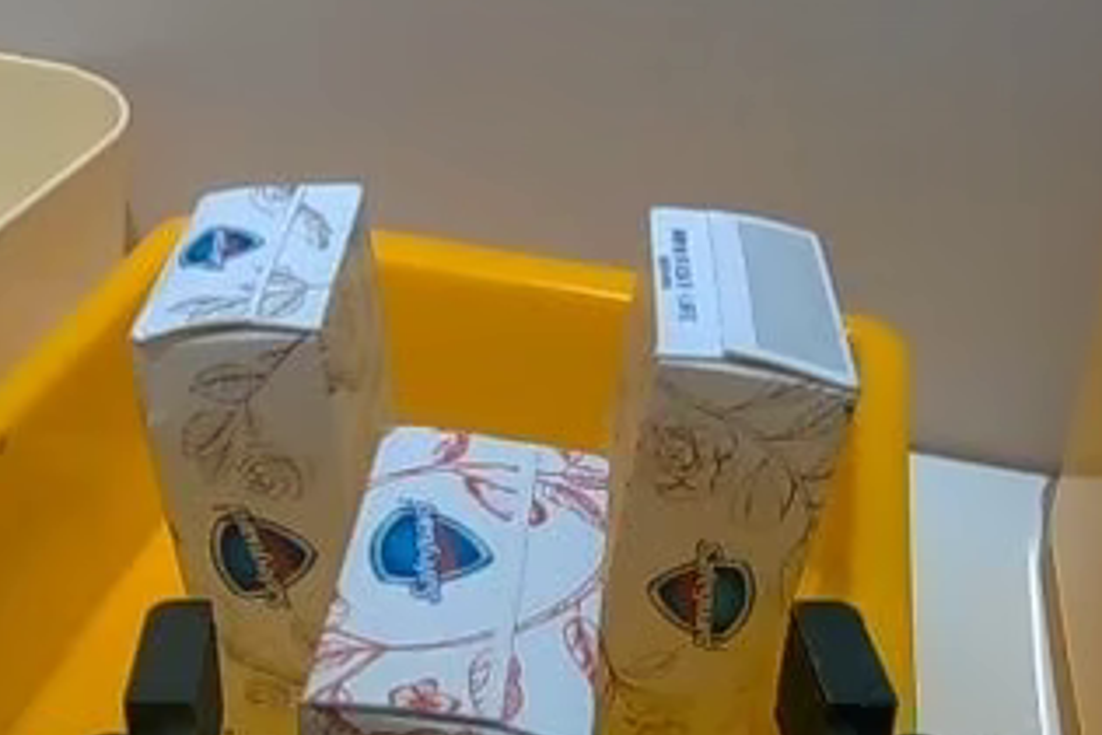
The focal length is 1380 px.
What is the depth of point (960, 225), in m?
0.366
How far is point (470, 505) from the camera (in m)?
0.192
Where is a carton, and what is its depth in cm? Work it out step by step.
Location: (449, 729)
Edges: (307, 688), (596, 715)
Apparent size = √((596 - 307)² + (715 - 688)²) = 290 px
Actual size ≈ 3.4 cm
Distance from the camera = focal length · actual size / apparent size = 1380 · 3.4 / 290 = 16.2 cm
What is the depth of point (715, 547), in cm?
25.0
